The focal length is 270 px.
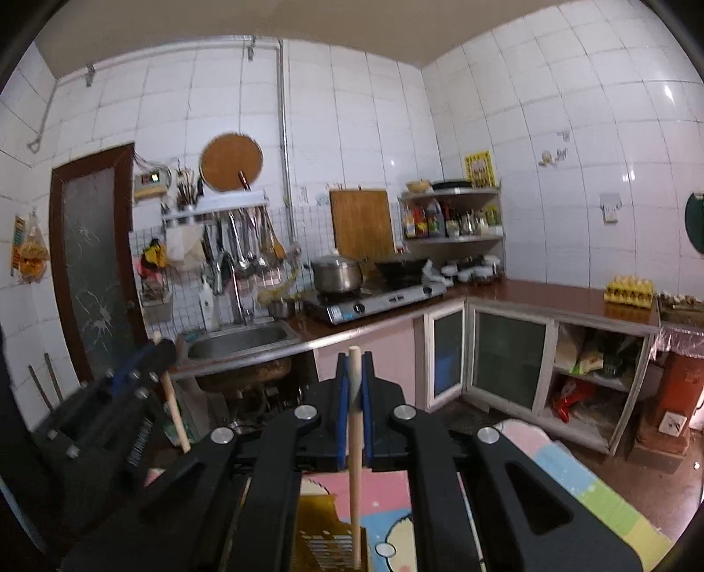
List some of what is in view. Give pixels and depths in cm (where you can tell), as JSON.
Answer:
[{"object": "gas stove", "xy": [379, 302], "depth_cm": 125.8}, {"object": "steel sink", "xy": [240, 339], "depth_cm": 112.6}, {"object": "colourful cartoon cloth", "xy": [585, 497]}, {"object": "basket", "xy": [324, 533]}]

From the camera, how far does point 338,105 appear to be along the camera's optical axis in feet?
5.188

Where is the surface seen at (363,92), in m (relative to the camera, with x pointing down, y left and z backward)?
(-1.484, -0.081, -1.660)

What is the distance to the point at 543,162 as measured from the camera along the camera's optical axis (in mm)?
1295

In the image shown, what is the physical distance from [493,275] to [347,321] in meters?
1.077

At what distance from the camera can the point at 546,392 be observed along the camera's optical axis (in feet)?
3.405

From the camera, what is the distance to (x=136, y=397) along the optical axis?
0.094 m

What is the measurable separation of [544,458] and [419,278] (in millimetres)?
1272

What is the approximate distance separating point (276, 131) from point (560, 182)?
180.2 centimetres

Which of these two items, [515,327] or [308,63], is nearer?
[515,327]

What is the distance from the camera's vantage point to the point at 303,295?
4.894 feet

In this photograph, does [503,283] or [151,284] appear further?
[503,283]

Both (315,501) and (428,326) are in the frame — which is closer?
(315,501)

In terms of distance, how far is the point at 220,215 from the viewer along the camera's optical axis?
1263mm

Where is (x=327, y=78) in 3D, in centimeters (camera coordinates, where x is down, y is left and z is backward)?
(-150.3, 18.5, -150.9)

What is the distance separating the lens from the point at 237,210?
131.3cm

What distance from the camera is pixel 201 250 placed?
3.907 feet

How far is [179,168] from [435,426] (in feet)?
5.312
